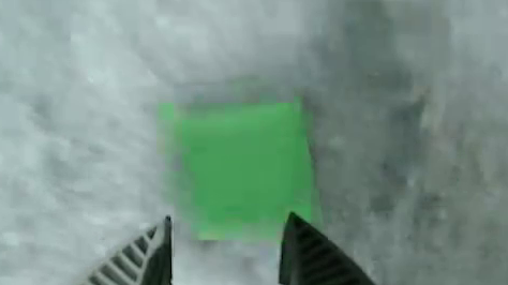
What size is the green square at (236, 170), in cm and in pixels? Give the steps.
Real size ~ 4.0 cm
Opposite edges: (177, 180), (311, 158)
Apparent size = sqrt((311 - 177)**2 + (180 - 158)**2) = 136 px
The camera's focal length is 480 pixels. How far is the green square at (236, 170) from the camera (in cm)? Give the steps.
Depth = focal length * real size / apparent size = 480 * 4.0 / 136 = 14.1 cm
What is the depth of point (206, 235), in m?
0.146
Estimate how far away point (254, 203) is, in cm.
13.9
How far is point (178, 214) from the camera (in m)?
0.147
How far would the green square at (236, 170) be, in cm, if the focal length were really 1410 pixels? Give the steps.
Depth = focal length * real size / apparent size = 1410 * 4.0 / 136 = 41.5 cm
